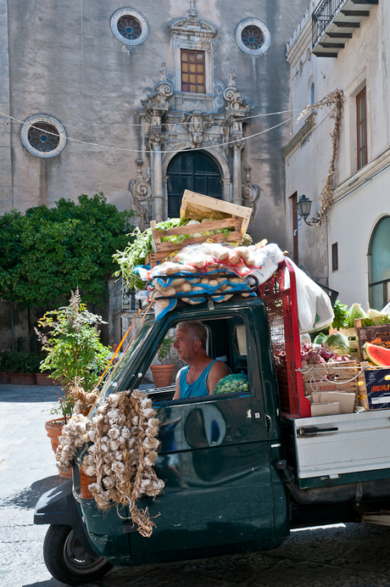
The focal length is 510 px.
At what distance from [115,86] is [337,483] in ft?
58.2

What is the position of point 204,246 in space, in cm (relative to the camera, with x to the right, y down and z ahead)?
(6, -31, 338)

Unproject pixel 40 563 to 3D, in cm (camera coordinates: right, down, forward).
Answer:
(-126, 219, 411)

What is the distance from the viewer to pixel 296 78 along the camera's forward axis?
19.0m

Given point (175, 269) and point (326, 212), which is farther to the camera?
point (326, 212)

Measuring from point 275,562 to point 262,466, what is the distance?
1.18 metres

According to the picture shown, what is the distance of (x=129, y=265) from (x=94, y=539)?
1857 millimetres

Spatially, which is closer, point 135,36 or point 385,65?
point 385,65

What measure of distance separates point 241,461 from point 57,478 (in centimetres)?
373

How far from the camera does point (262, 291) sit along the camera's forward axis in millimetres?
4035

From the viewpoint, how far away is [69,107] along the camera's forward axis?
17969 millimetres

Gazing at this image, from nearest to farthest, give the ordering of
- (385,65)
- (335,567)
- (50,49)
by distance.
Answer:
(335,567) < (385,65) < (50,49)

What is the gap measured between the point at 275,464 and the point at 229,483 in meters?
0.33

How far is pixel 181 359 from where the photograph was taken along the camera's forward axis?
3.80 m

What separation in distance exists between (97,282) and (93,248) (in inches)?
42.0

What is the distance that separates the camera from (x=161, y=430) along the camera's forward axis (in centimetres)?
320

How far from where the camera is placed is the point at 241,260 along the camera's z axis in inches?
132

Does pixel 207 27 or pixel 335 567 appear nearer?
pixel 335 567

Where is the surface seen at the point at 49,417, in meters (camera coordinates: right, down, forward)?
(-2.80, 2.39, 9.76)

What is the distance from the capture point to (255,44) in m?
19.7

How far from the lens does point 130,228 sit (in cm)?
1712

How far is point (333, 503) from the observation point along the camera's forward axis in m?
3.40

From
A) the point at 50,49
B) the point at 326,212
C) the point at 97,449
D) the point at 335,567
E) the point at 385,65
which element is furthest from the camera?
the point at 50,49
